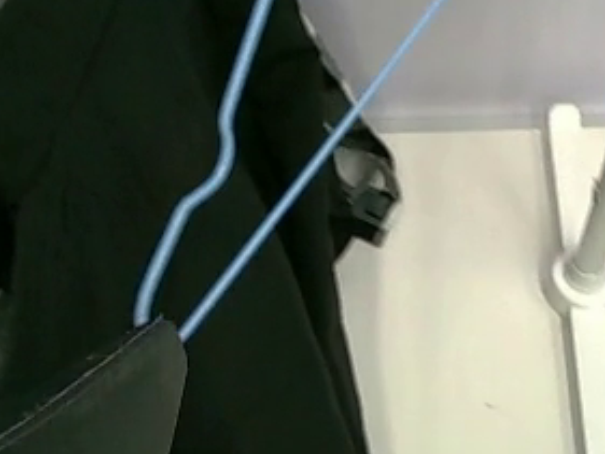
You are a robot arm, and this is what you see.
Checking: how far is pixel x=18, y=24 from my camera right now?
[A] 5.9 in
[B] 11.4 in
B
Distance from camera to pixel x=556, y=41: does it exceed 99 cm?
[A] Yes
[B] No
B
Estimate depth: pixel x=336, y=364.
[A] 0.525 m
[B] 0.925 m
A
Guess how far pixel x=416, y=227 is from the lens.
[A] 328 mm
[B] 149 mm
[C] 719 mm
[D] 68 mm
C
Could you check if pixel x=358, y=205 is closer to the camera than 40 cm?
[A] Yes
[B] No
B
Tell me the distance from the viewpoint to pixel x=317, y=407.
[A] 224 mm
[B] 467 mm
B
